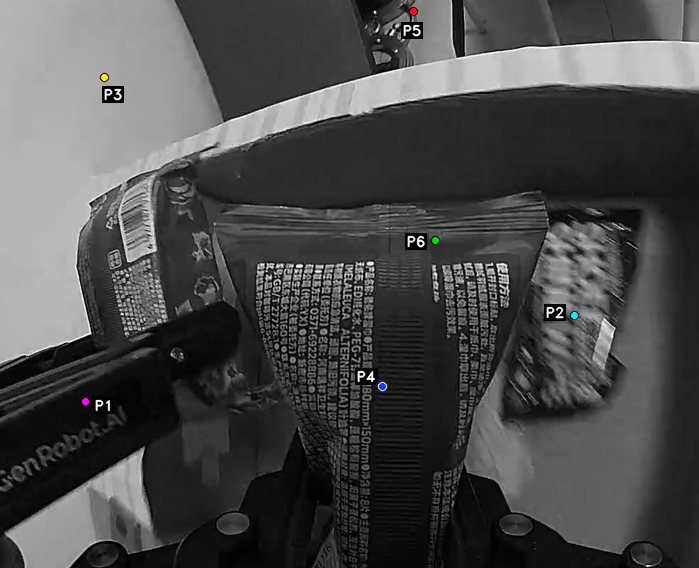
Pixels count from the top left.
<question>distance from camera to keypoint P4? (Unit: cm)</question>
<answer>7.4 cm</answer>
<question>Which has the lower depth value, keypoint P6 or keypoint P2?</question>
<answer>keypoint P6</answer>
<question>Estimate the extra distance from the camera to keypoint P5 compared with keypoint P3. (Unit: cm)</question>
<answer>10.3 cm</answer>
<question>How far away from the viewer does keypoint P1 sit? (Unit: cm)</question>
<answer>7.6 cm</answer>
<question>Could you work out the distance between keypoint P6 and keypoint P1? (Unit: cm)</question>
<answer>7.7 cm</answer>
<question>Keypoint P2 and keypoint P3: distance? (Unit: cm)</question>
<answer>66.1 cm</answer>
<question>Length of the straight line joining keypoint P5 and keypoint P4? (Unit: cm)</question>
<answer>73.4 cm</answer>
